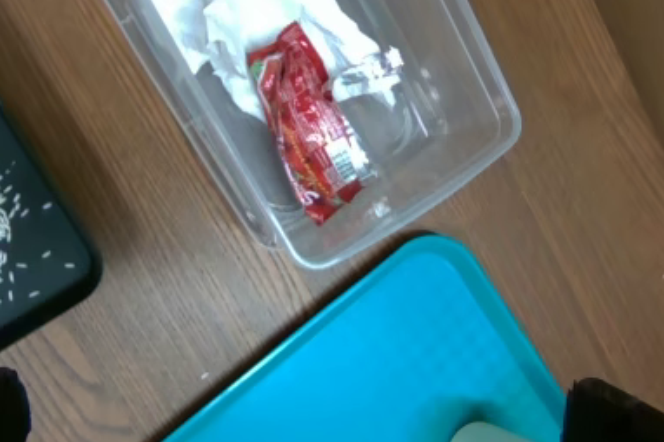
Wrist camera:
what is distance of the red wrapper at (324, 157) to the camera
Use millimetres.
397

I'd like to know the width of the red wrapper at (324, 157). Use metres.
0.046

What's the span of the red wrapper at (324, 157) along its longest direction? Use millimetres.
123

